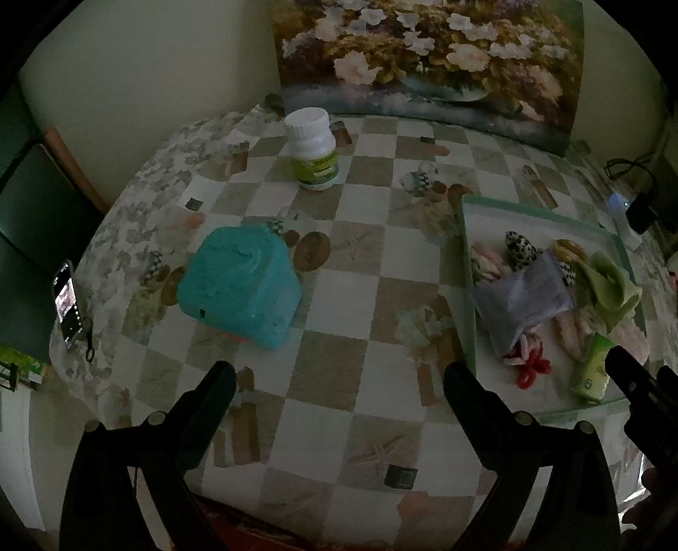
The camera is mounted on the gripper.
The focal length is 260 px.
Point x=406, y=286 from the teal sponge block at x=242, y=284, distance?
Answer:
Roughly 15.7 cm in a straight line.
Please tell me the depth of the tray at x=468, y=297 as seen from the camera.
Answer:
The depth is 22.3 cm.
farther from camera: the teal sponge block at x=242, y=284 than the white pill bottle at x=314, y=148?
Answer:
No
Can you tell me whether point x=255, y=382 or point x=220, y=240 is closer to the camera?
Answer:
Looks like point x=220, y=240.
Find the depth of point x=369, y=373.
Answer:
About 22.1 cm from the camera.
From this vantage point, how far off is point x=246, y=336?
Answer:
Looks like 18.4 cm.
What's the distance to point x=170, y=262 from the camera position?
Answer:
29.5 cm from the camera.
